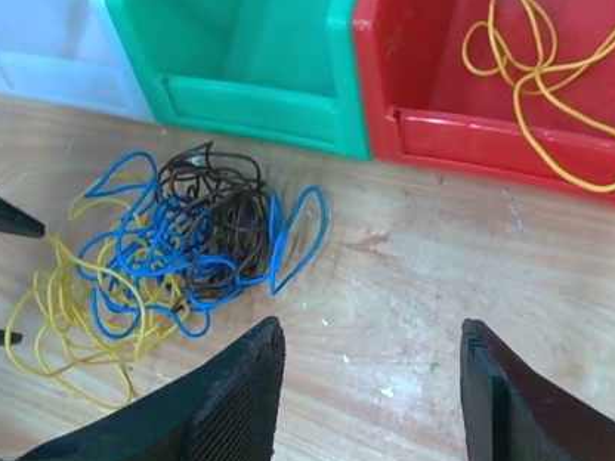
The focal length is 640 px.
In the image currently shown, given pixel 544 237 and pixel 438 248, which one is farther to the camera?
pixel 438 248

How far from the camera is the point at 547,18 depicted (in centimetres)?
27.3

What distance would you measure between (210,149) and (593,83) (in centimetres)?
20.1

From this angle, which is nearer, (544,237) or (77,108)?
(544,237)

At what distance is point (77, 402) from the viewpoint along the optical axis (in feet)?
1.240

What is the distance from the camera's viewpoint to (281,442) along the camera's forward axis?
31.5 centimetres

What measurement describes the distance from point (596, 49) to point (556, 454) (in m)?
0.248

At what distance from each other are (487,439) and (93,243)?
0.324 metres

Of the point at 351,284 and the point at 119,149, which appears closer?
the point at 351,284

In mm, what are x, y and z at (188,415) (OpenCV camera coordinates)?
(-16, 26, 89)

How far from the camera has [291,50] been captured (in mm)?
342

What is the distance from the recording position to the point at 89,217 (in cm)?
39.3

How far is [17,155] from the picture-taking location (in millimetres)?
428

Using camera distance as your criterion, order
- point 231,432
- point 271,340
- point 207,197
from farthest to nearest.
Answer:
point 207,197
point 271,340
point 231,432

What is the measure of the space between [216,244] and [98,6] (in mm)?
117

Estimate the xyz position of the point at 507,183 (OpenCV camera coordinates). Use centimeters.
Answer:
(9.1, -2.1, 28.1)

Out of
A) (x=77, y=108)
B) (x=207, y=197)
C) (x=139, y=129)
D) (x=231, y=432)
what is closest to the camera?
(x=231, y=432)

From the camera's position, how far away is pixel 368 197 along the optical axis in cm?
31.2

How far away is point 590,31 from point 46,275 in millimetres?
329

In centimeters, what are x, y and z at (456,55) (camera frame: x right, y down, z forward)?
(7.1, -8.3, 29.7)

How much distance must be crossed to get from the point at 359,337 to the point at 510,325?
7.3cm

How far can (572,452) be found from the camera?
2.65 inches

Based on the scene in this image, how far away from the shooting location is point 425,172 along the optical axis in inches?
11.81
